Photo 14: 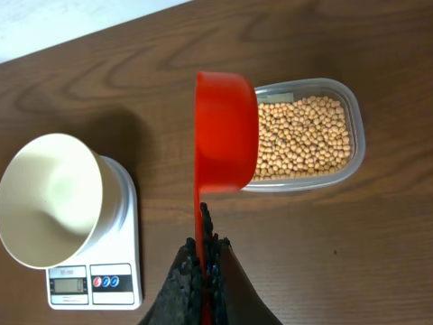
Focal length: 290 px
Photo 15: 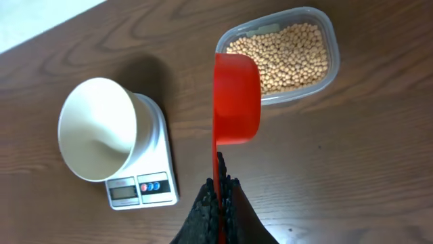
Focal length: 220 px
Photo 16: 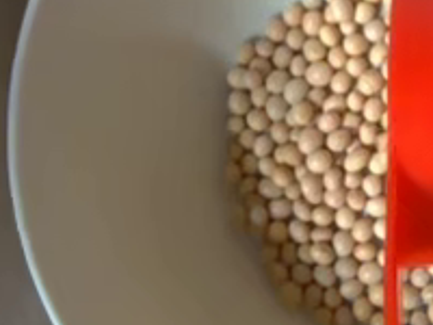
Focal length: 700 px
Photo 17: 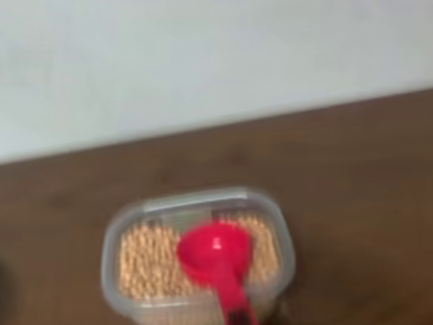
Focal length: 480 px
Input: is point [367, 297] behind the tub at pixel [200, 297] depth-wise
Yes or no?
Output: yes
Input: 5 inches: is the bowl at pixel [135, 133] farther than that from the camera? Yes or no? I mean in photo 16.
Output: yes
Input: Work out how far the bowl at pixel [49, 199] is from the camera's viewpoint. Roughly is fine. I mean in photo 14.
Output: 16 inches, roughly.
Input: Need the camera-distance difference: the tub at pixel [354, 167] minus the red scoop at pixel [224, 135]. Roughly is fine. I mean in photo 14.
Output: Roughly 8 inches.
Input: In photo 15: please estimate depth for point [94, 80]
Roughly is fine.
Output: Estimated at 14 inches.
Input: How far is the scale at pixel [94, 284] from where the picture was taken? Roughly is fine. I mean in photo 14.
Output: Its depth is about 16 inches.
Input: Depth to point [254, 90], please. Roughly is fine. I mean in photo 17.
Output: Somewhere near 25 inches.
